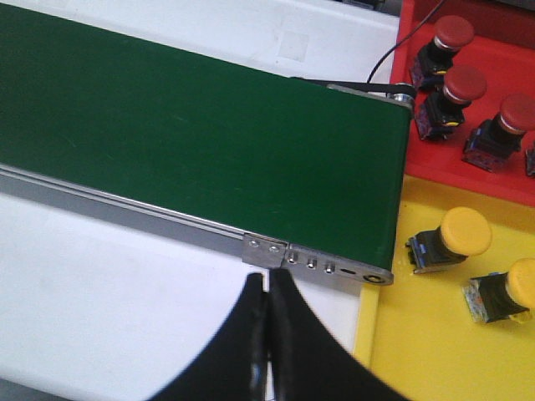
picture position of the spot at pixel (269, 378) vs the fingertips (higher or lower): lower
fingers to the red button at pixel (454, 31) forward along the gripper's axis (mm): 326
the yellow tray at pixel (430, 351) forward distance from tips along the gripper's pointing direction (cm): 17.7
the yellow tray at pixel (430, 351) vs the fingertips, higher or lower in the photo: lower
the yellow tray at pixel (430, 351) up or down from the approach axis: down
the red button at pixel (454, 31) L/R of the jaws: right
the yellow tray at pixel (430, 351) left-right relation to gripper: right
